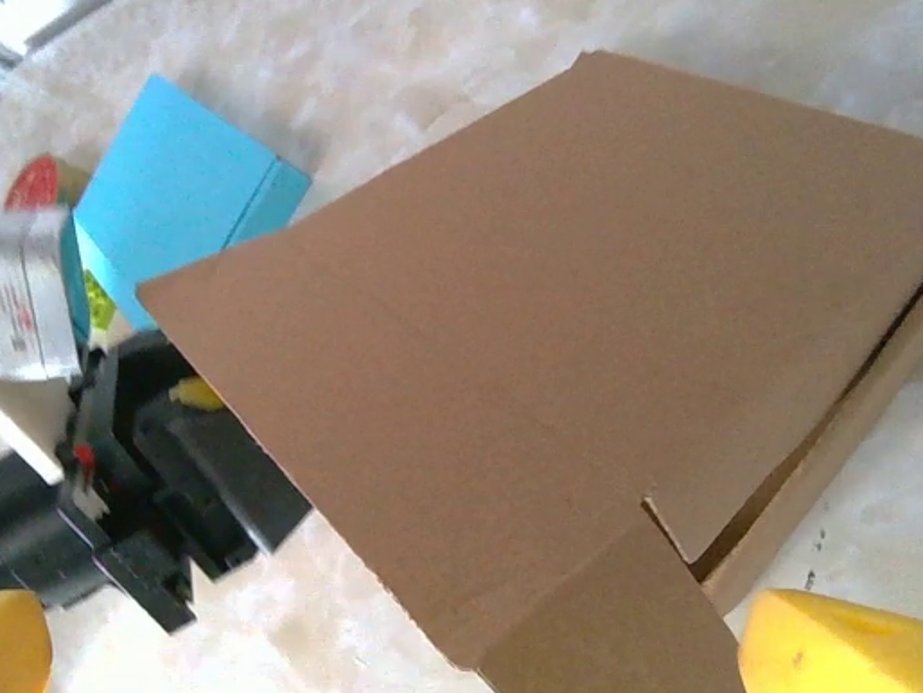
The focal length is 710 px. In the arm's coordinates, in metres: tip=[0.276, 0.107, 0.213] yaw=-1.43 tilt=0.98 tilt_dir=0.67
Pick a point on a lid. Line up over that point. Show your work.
Lid: pixel (589, 280)
Going straight down, the gripper lands at: (534, 622)
Error right in the image: about 0.000 m
Error up in the image: about 0.084 m
Image right, in the arm's axes = (cos(yaw), sin(yaw)) = (cos(-1.43), sin(-1.43)) = (0.140, -0.990)
Image up, in the arm's axes = (-sin(yaw), cos(yaw)) = (0.990, 0.140)
Move = error right * image right + error up * image up = 0.000 * (0.140, -0.990) + 0.084 * (0.990, 0.140) = (0.083, 0.012) m
Target = tip + move = (0.276, 0.107) + (0.083, 0.012) = (0.359, 0.119) m
Length of the move = sqrt(0.083^2 + 0.012^2) = 0.084 m
Lined up already (within 0.02 m)? 0.084 >= 0.02, so no
